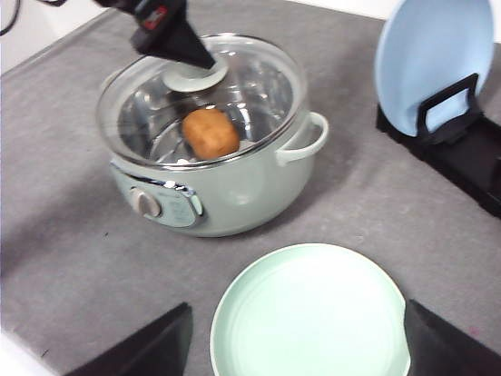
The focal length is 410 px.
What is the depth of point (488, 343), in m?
0.41
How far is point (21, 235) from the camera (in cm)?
54.6
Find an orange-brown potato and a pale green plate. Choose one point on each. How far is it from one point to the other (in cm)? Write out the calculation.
Orange-brown potato: pixel (211, 133), depth ~ 49.3 cm
Pale green plate: pixel (309, 351), depth ~ 41.1 cm
Difference across the image ~ 26.2 cm
Depth difference = 49.3 - 41.1 = 8.2 cm
Total distance = sqrt(difference across the image**2 + depth difference**2) = sqrt(26.2**2 + 8.2**2) = 27.5 cm
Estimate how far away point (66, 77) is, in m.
0.77
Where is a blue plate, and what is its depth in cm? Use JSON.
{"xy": [434, 41], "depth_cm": 54.3}
